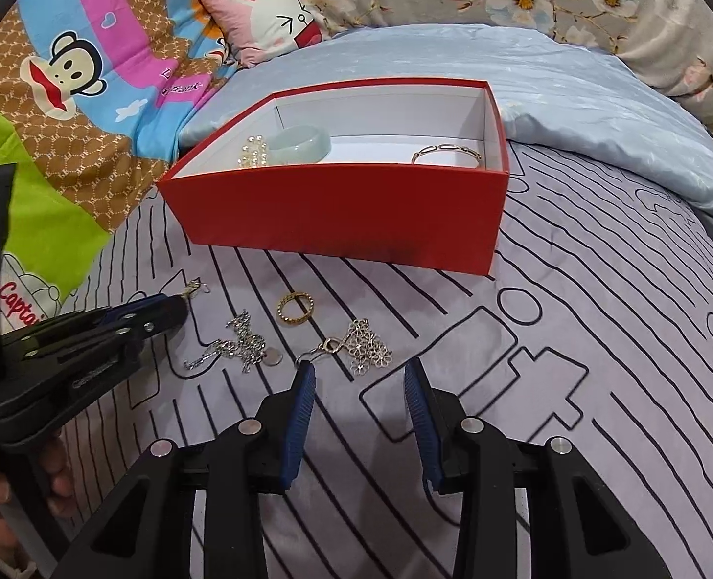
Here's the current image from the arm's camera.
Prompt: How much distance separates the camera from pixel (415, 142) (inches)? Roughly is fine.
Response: 10 in, roughly.

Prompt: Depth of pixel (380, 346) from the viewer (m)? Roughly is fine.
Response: Pixel (380, 346) sits about 0.14 m away.

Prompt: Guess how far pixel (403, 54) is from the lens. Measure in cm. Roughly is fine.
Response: Roughly 45 cm.

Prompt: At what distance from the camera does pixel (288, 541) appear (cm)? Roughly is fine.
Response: It's about 9 cm away.

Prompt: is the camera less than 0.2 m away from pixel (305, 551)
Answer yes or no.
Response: yes

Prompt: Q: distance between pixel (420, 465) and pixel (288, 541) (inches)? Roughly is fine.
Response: My estimate is 3 in.

